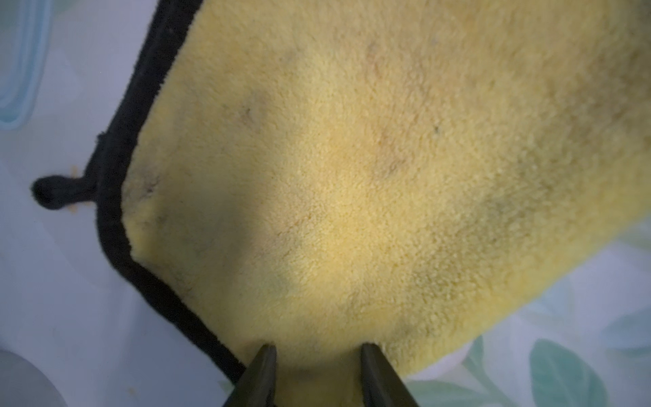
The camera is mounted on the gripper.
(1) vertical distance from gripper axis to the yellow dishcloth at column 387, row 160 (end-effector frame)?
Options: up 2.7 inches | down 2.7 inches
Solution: up 2.7 inches
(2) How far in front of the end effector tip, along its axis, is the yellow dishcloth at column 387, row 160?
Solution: 0.6 inches.
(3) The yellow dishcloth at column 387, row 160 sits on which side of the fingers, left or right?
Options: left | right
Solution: right
